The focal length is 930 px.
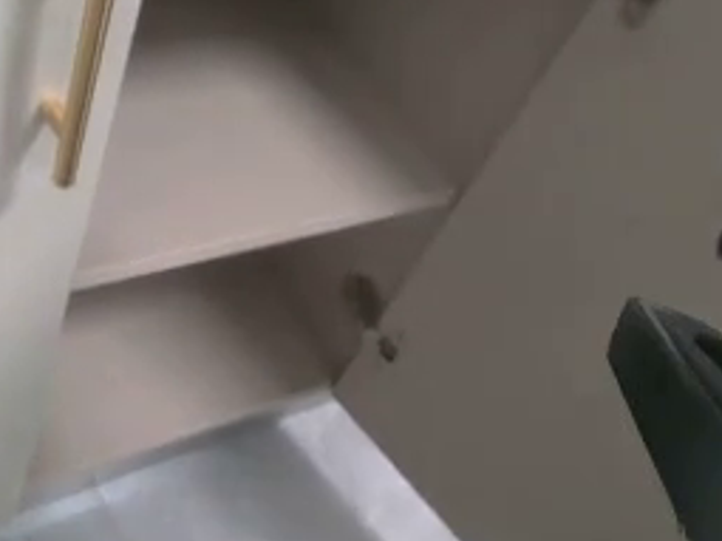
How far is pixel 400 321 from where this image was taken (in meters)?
0.935

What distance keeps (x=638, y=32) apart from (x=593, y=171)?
0.104 m

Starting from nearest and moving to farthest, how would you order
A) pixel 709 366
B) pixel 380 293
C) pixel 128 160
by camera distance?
pixel 709 366, pixel 128 160, pixel 380 293

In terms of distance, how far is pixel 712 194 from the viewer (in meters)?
0.685

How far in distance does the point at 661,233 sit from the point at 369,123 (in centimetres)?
27.8

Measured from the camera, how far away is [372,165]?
831 mm

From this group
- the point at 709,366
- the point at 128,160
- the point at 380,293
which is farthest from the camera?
the point at 380,293

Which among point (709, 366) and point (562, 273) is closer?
point (709, 366)

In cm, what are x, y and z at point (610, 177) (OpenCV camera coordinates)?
(18.0, -6.7, 73.6)

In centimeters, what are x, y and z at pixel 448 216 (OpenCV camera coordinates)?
(7.4, -4.7, 86.3)

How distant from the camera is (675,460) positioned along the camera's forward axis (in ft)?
0.400

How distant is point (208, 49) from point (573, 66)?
1.003 ft

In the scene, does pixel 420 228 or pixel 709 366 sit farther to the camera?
pixel 420 228

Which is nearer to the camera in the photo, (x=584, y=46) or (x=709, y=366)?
(x=709, y=366)

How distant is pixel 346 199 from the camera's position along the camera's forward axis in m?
0.784

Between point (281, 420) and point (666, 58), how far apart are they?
23.07 inches

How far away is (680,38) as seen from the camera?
673mm

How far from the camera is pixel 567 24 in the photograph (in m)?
0.736

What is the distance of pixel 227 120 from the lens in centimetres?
78.0

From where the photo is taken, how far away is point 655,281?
0.730 meters

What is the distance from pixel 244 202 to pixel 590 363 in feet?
1.013

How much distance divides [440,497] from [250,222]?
1.328 feet

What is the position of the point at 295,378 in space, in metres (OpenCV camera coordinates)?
(-0.073, 0.117, 1.004)
